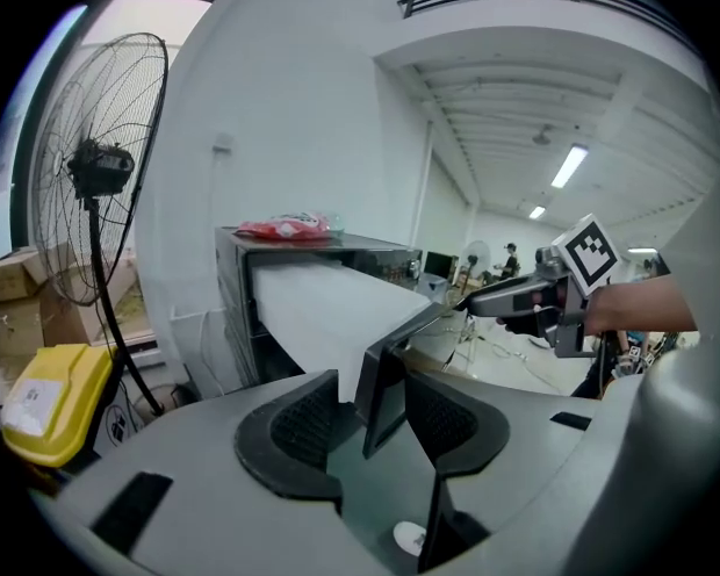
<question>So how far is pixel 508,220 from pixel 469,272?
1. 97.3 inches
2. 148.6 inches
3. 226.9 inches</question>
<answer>1. 97.3 inches</answer>
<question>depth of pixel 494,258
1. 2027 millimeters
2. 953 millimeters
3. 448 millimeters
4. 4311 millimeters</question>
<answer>4. 4311 millimeters</answer>
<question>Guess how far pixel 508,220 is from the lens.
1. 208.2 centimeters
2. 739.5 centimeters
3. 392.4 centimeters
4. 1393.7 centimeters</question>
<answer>3. 392.4 centimeters</answer>
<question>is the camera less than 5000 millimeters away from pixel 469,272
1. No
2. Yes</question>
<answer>2. Yes</answer>
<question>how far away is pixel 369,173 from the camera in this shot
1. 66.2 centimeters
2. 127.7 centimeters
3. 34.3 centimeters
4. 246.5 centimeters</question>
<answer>2. 127.7 centimeters</answer>
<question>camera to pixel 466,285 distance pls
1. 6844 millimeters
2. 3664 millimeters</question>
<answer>2. 3664 millimeters</answer>
